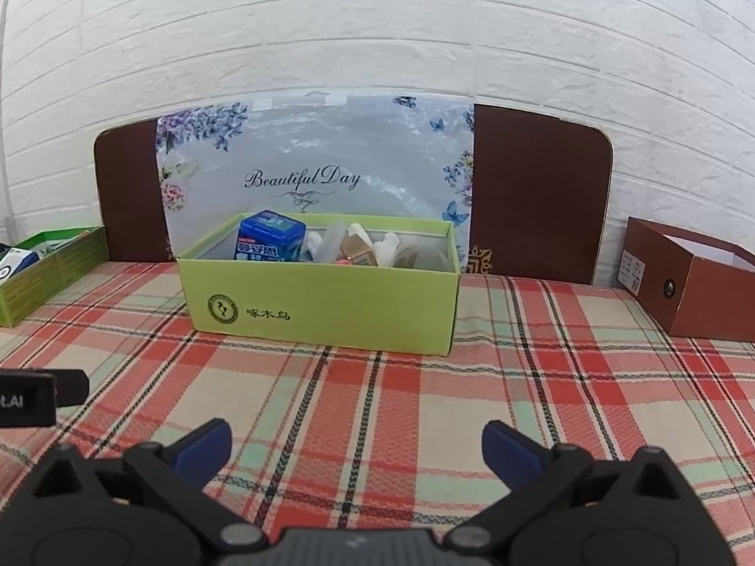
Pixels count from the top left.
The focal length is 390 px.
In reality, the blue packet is 0.065 meters wide.
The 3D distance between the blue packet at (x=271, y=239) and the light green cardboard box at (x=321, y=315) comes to 0.086 meters.
